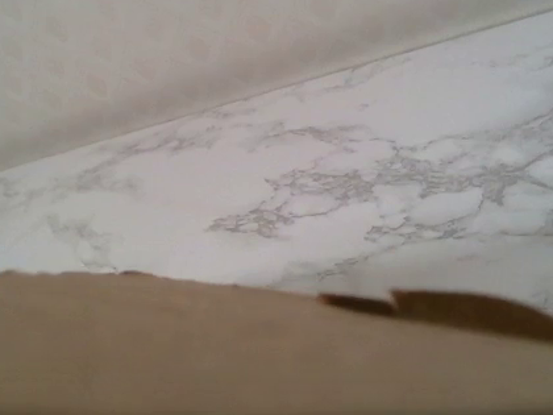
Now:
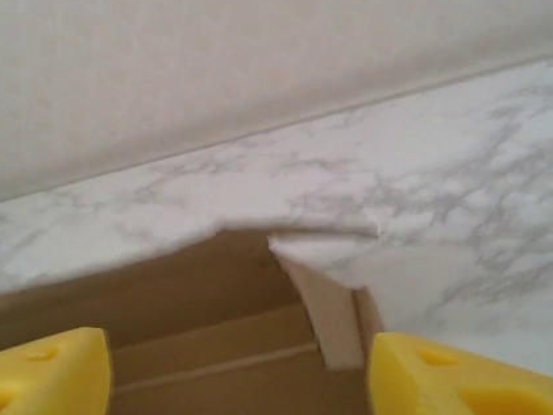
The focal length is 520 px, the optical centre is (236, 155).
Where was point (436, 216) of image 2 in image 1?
[488, 195]
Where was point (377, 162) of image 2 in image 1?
[392, 127]
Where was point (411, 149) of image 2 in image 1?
[440, 109]
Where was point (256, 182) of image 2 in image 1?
[228, 159]
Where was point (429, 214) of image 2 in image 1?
[477, 191]
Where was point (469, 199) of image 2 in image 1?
[536, 170]
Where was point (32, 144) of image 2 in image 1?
out of view
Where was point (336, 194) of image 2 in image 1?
[337, 170]
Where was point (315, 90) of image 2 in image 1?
[307, 45]
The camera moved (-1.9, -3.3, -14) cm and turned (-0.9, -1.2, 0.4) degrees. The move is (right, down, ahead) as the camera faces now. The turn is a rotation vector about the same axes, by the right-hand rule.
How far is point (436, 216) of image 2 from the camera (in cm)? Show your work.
Same point in image 1: (488, 195)
Lens distortion: small
Without the rotation = (488, 195) rotated by (0.9, 1.2, -0.4) degrees = (502, 185)
Parallax in x = 502 - 436 = 66 px
Pixels from centre = 502 - 236 = 266 px
Depth = (focal length × move right - pixels from centre × move ahead) / parallax = (520 × (-1.9) - 266 × (-14)) / 66 = (-988 - (-3724)) / 66 = 2736 / 66 = 41.5 cm
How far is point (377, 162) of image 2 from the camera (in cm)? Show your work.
Same point in image 1: (392, 127)
Lens distortion: small
Without the rotation = (392, 127) rotated by (0.9, 1.2, -0.4) degrees = (404, 117)
Parallax in y = 117 - 162 = -45 px
Pixels from centre = 117 - 155 = -38 px
Depth = (focal length × move down - pixels from centre × move ahead) / parallax = (520 × (-3.3) - (-38) × (-14)) / (-45) = (-1716 - 532) / (-45) = -2248 / (-45) = 50.0 cm
